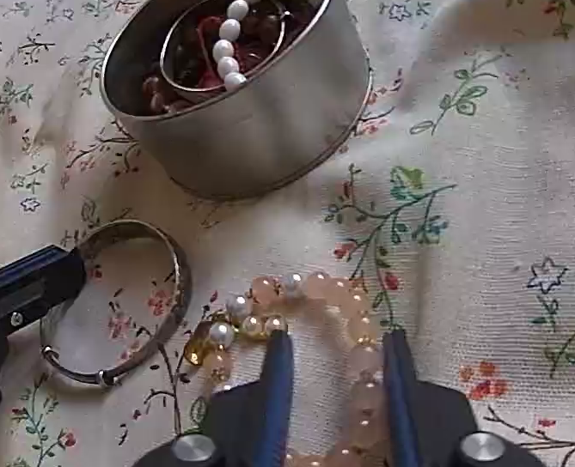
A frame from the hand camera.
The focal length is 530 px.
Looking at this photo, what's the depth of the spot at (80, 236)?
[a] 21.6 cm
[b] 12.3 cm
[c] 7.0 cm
[a] 21.6 cm
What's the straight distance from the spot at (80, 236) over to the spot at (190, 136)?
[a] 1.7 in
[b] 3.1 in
[b] 3.1 in
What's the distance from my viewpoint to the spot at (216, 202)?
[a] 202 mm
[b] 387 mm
[a] 202 mm
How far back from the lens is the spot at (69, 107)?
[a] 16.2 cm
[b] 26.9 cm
[b] 26.9 cm
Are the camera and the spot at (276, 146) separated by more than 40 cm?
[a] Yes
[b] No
[b] No
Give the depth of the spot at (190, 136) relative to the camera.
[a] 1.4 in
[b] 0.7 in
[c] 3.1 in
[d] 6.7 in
[d] 6.7 in
